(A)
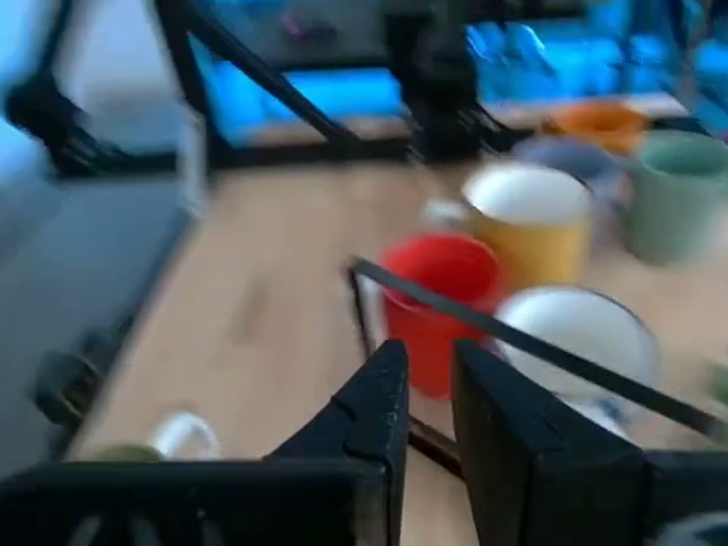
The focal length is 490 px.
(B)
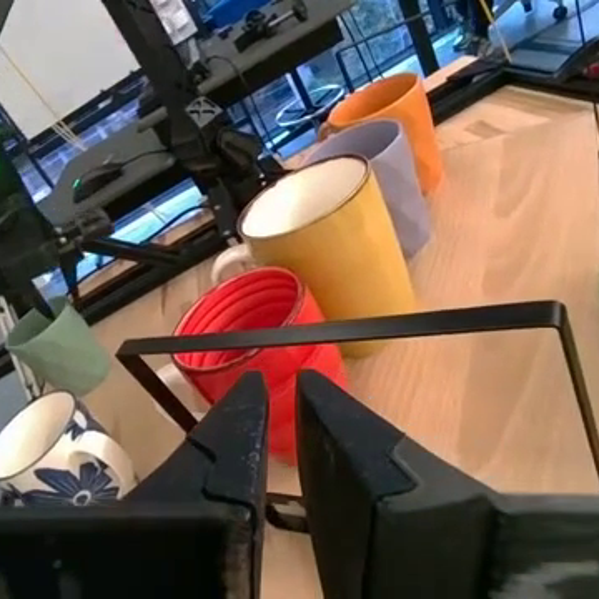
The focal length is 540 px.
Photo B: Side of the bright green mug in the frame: left.
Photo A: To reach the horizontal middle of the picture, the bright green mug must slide left.
